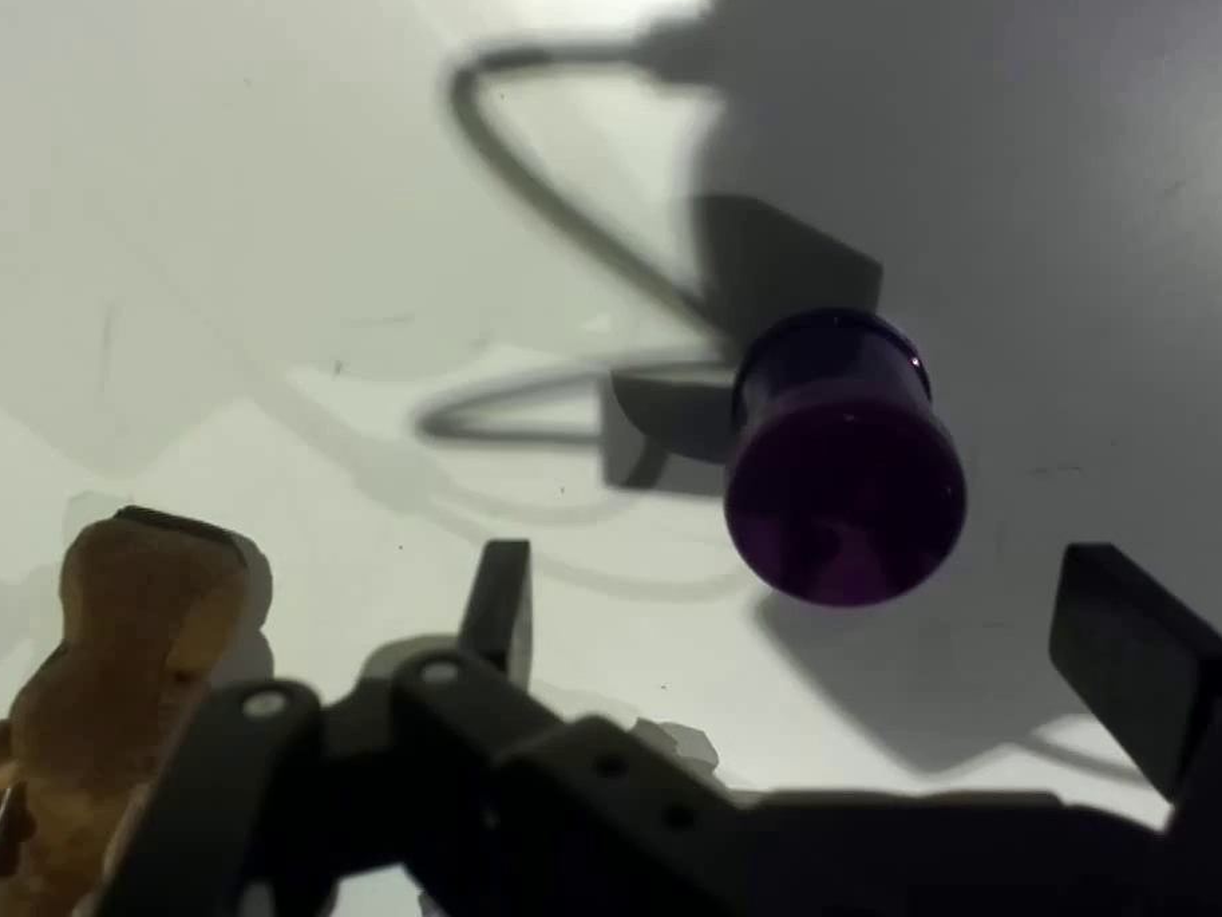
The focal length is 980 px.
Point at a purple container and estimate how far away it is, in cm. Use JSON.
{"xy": [842, 463], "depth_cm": 18.1}
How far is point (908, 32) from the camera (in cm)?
19.9
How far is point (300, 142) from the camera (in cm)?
23.0
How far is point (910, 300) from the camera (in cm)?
22.3
